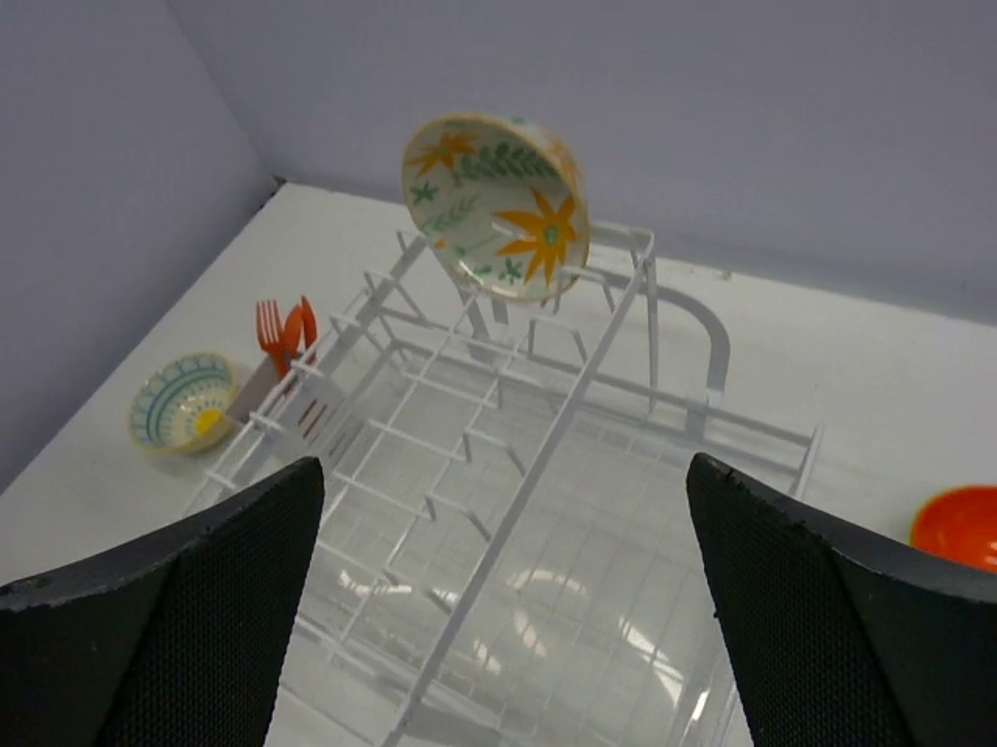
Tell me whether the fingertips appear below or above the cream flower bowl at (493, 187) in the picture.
The fingertips appear below the cream flower bowl at (493, 187) in the picture.

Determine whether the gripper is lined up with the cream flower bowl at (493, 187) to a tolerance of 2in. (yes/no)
No

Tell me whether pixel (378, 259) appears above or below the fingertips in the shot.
Pixel (378, 259) appears above the fingertips in the shot.

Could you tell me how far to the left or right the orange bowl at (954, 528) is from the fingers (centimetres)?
About 31.4cm to the right.

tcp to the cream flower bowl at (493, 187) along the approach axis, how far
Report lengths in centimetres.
25.3cm in the pointing direction.

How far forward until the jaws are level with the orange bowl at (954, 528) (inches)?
Roughly 4.5in ahead of the tips.

